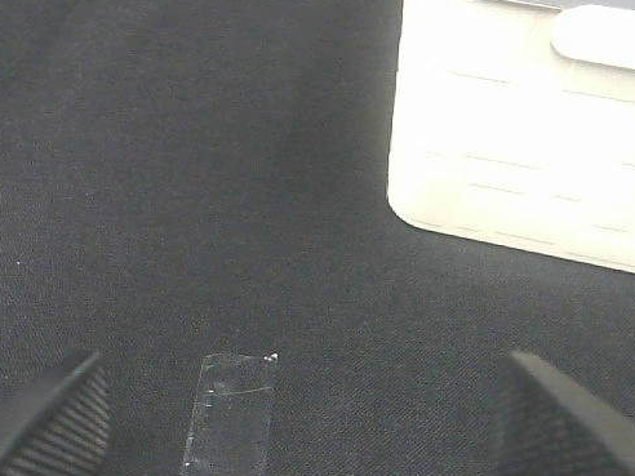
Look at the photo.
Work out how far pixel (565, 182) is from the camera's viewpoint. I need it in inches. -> Estimated at 15.1 inches.
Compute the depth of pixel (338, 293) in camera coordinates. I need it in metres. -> About 0.417 metres.
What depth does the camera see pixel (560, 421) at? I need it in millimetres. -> Its depth is about 96 millimetres.
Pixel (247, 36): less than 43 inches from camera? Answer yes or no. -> Yes.
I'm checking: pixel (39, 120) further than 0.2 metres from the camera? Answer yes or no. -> Yes.
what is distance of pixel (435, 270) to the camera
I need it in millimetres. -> Approximately 432 millimetres.
